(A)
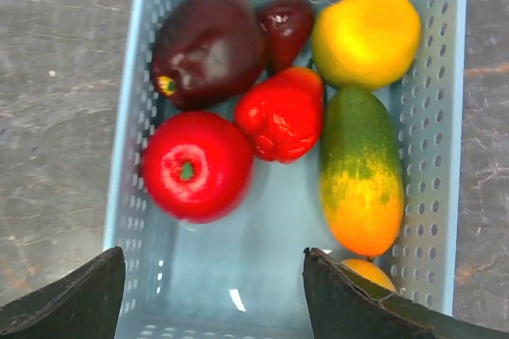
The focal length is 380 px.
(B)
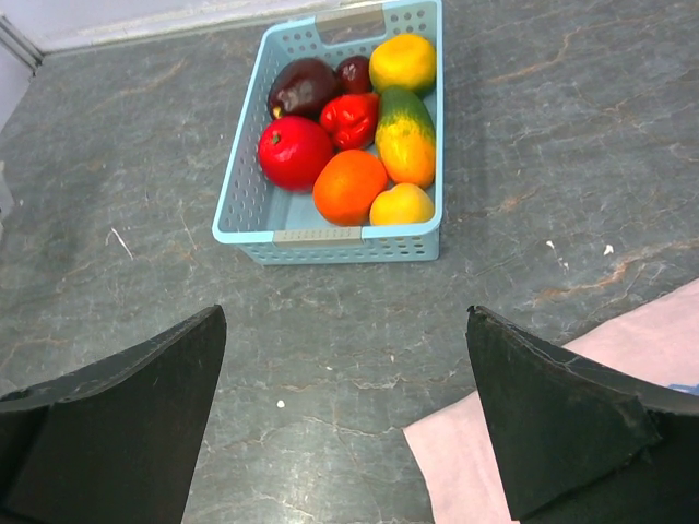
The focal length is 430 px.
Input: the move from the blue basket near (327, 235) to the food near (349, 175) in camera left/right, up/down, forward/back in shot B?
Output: Right 0.7 inches, then up 2.3 inches, then forward 1.6 inches.
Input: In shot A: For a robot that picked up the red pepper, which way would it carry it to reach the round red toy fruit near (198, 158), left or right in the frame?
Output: Left.
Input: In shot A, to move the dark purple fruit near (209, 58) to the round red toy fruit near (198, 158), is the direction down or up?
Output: Down.
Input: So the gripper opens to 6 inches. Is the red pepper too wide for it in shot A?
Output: No.
